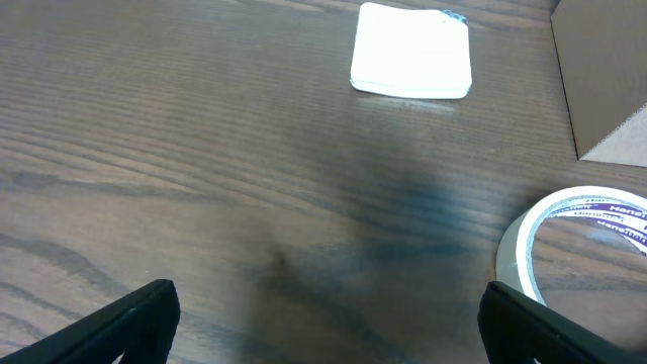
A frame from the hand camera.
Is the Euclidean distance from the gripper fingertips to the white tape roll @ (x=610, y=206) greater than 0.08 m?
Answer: yep
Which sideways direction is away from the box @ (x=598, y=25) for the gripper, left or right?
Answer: left
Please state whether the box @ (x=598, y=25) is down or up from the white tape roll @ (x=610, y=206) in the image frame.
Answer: up
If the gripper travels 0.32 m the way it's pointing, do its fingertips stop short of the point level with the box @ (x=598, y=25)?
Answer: nope
